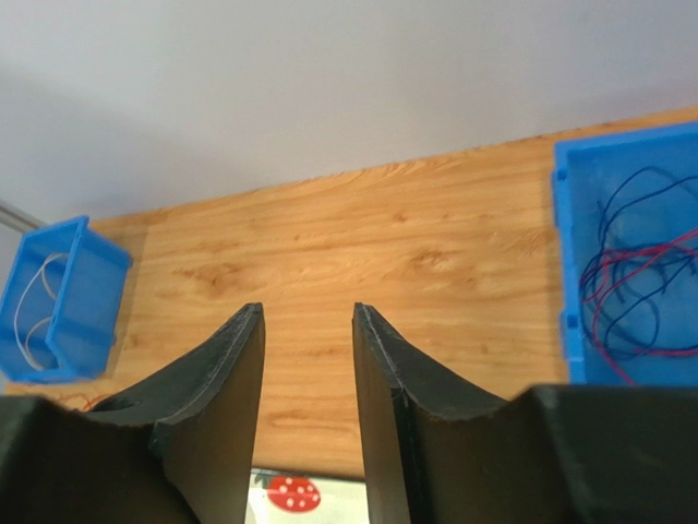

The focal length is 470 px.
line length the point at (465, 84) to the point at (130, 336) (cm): 59
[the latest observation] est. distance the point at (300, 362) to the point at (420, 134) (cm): 32
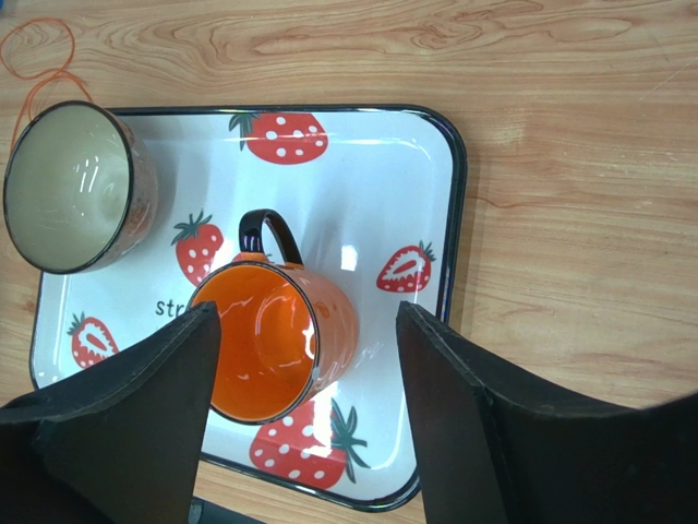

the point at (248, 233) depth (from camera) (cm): 27
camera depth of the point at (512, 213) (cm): 31
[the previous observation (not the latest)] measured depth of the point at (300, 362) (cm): 58
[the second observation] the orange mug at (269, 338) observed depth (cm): 34
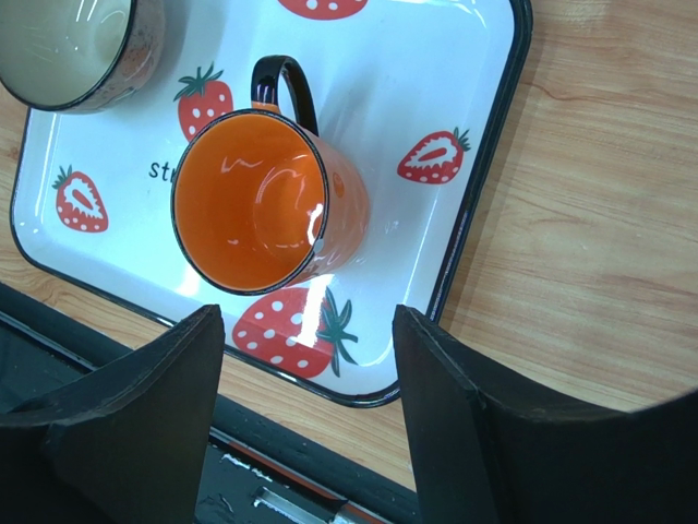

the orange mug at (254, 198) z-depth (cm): 30
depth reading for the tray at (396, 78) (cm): 29
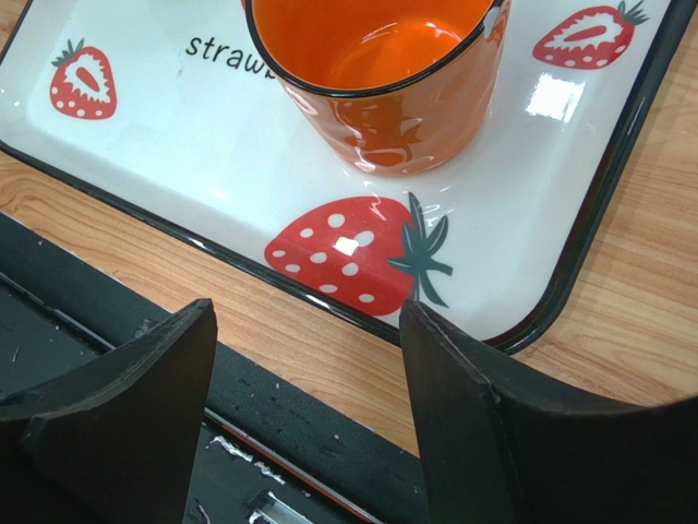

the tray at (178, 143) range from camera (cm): 26
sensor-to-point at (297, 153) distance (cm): 24
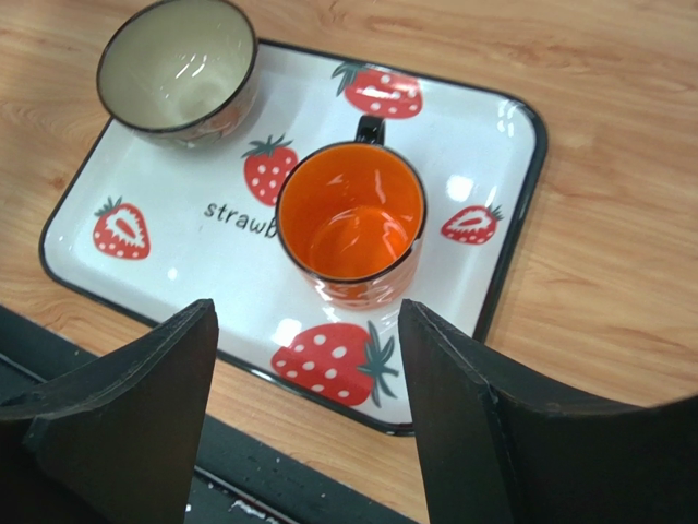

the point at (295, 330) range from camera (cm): 34
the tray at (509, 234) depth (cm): 34
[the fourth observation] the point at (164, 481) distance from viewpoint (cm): 10
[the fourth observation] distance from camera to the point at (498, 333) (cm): 20
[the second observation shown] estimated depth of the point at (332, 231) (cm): 34
